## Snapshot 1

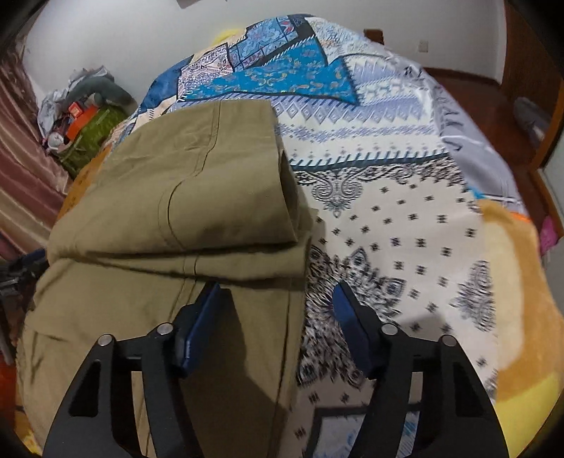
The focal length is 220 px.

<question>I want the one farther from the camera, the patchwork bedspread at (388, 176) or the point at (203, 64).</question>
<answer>the point at (203, 64)</answer>
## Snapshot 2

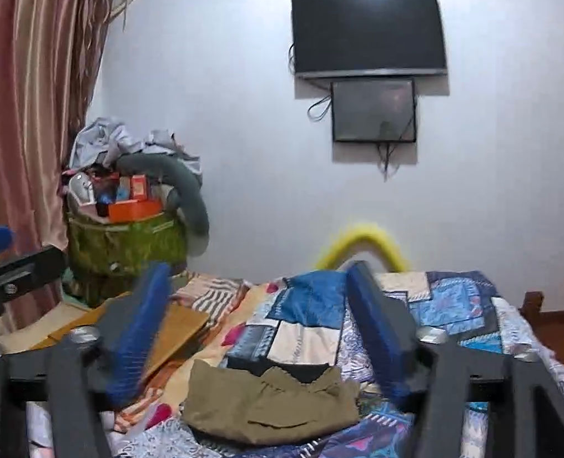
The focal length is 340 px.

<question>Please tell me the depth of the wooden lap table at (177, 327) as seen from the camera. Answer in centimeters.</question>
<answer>about 89.9 centimeters</answer>
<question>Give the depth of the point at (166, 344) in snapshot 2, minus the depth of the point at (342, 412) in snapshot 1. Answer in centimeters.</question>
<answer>71.9 centimeters</answer>
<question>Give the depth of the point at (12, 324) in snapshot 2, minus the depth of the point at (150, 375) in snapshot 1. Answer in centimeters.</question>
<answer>121.2 centimeters</answer>
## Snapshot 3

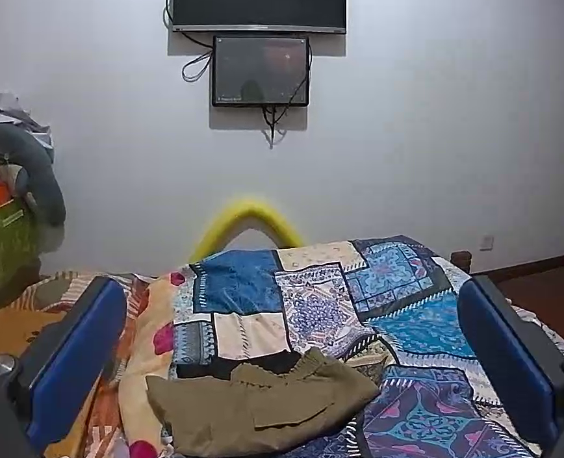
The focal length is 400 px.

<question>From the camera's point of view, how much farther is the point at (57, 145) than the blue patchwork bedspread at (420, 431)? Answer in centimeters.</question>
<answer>about 107.2 centimeters</answer>
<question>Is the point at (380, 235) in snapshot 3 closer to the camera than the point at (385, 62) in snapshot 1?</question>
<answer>no</answer>
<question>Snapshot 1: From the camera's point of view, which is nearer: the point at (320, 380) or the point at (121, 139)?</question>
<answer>the point at (320, 380)</answer>
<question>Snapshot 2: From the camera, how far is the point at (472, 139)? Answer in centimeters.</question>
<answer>about 139.4 centimeters</answer>
